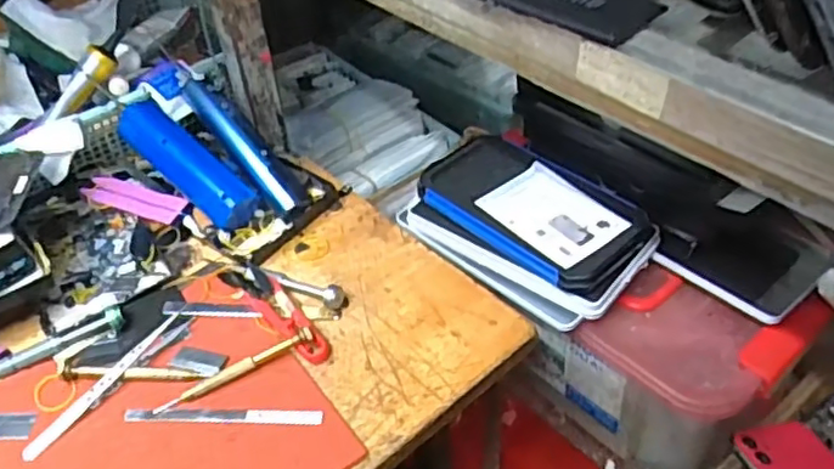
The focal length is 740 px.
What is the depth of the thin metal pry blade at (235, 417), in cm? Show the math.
Opposite edges: (125, 414), (324, 418)
Actual size across the view ≈ 12.8 cm
Apparent size = √((324 − 125)² + (418 − 414)²) = 199 px
Distance from the camera = focal length × actual size / apparent size = 740 × 12.8 / 199 = 47.6 cm
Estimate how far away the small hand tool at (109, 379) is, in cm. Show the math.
Opposite edges: (23, 461), (177, 315)
Actual size across the view ≈ 14.4 cm
Apparent size = √((177 − 23)² + (461 − 315)²) = 212 px
Distance from the camera = focal length × actual size / apparent size = 740 × 14.4 / 212 = 50.3 cm
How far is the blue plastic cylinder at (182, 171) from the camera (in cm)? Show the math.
Opposite edges: (125, 106), (249, 221)
Actual size across the view ≈ 13.7 cm
Apparent size = √((249 − 125)² + (221 − 106)²) = 169 px
Distance from the camera = focal length × actual size / apparent size = 740 × 13.7 / 169 = 60.0 cm
